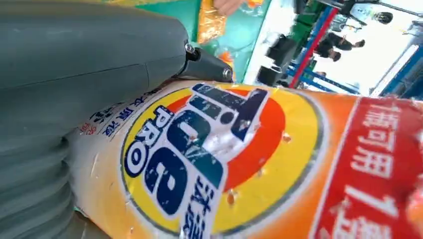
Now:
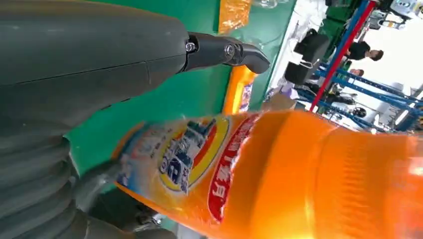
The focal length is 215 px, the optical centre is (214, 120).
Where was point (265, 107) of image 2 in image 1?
hidden
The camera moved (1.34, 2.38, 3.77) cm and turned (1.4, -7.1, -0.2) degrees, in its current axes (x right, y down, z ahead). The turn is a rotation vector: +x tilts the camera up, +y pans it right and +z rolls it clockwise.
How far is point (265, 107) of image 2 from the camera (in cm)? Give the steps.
In image 1: hidden, so can't triangulate
Depth ~ 103.0 cm
